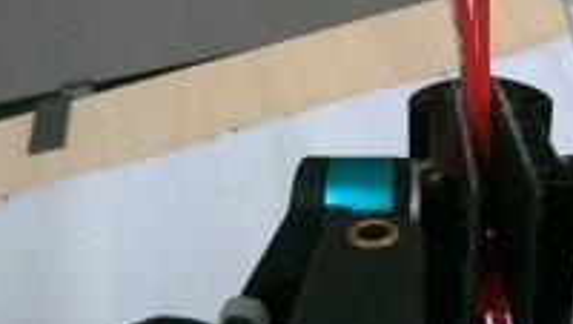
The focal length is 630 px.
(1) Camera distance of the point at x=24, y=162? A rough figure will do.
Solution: 16 in
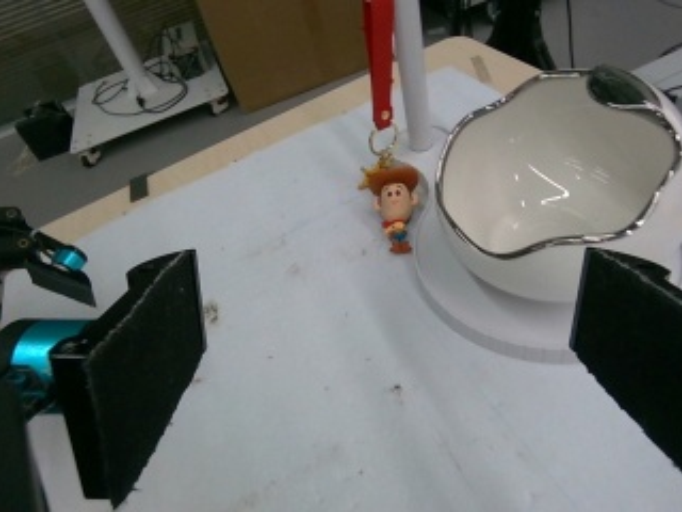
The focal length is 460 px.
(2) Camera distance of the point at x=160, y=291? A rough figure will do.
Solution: 3 in
